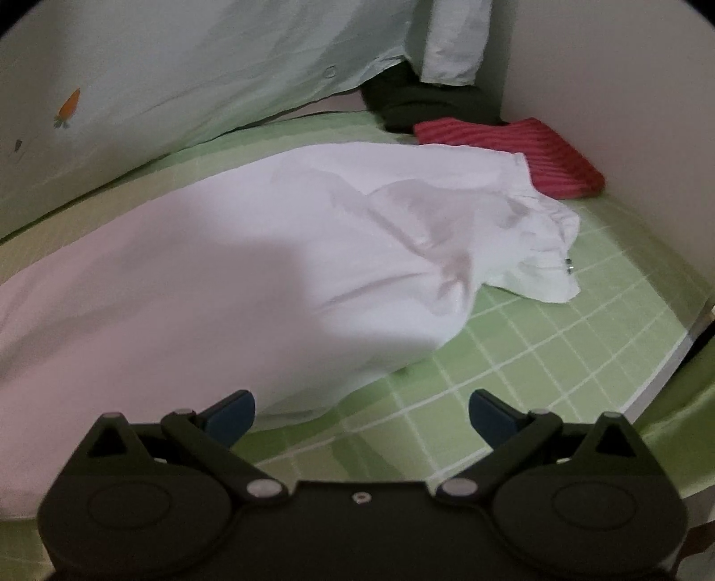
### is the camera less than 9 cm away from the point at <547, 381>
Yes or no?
No

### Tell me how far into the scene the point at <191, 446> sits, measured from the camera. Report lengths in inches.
2.6 in

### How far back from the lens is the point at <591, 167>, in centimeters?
41.0 cm

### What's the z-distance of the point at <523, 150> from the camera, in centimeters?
41.3 cm

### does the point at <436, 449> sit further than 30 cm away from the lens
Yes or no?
No

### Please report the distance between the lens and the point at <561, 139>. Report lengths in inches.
17.3 in

